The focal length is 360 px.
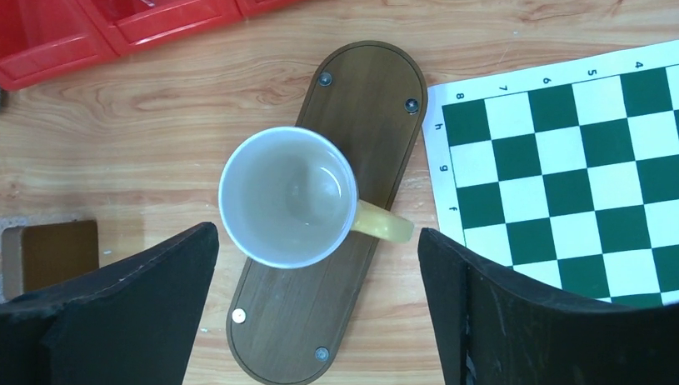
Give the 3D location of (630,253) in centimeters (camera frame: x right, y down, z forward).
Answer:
(24.4, 5.1, 30.4)

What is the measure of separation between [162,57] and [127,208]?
0.153 meters

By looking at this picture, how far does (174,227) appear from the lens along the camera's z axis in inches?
13.51

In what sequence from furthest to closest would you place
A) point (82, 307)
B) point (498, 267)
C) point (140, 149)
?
point (140, 149) → point (498, 267) → point (82, 307)

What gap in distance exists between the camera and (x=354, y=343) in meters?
0.328

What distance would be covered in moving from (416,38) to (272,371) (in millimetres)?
320

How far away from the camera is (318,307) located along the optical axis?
30.4 centimetres

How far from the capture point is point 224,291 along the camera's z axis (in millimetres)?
338

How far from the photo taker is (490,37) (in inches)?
12.47

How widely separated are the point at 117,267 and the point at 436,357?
11.73 inches

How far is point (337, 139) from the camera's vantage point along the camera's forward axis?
303 mm

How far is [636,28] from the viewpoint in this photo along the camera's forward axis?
30.6 centimetres

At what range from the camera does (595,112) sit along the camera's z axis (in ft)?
1.009

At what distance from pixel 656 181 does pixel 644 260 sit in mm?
67

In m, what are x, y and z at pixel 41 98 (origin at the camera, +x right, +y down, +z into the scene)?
(-0.308, -0.097, 0.356)

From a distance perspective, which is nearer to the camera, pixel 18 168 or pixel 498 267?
pixel 498 267

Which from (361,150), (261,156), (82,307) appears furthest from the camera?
(361,150)

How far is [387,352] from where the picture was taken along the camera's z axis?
0.325m

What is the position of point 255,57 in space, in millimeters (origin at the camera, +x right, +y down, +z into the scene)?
(-80, -129, 336)

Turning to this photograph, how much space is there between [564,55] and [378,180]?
7.73 inches

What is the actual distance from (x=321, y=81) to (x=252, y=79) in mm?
76

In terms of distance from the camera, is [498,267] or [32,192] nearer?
[498,267]

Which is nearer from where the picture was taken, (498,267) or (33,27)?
(498,267)
